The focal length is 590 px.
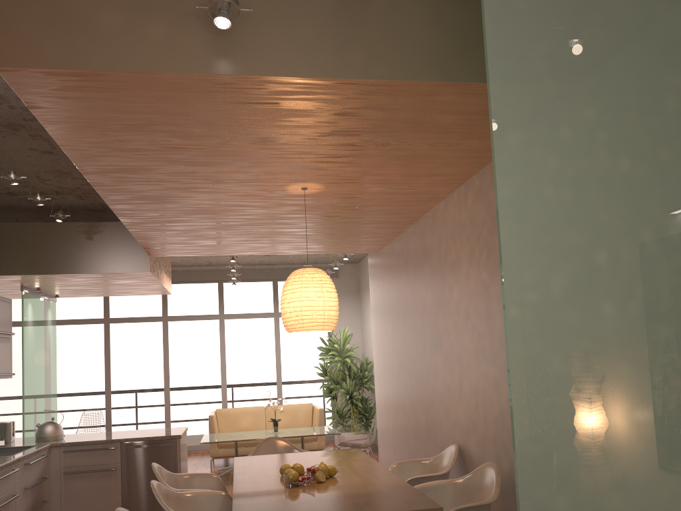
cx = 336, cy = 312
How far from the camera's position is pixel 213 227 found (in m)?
5.29

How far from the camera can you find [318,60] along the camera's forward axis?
2.57m

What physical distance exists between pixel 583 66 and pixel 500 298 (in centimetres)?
227

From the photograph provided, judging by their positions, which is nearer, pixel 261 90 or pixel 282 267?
pixel 261 90

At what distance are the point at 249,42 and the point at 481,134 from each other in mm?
1447

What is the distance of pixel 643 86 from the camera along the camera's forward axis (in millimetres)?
1616

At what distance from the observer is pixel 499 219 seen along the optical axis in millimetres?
1511

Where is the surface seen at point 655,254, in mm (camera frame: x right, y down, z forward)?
(858, -156, 1577)

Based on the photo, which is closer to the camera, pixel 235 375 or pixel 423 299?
pixel 423 299

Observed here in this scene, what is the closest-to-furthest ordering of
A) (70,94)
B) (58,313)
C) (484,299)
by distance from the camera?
(70,94) < (484,299) < (58,313)

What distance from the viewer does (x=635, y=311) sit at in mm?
1553

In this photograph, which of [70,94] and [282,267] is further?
[282,267]

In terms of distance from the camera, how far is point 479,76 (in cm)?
269

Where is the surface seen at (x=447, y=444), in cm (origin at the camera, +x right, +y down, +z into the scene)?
(91, 107, 480)

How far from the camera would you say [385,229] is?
5.72 metres

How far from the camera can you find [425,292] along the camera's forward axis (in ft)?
17.2

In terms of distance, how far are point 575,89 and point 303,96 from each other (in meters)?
1.47

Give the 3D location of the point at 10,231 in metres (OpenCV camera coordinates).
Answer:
(-3.50, -0.87, 6.31)

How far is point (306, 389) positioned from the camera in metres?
11.1

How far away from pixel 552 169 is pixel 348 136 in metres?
1.89

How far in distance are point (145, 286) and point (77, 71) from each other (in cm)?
544

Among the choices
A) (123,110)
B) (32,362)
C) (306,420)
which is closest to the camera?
(123,110)

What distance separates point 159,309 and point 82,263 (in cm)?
442
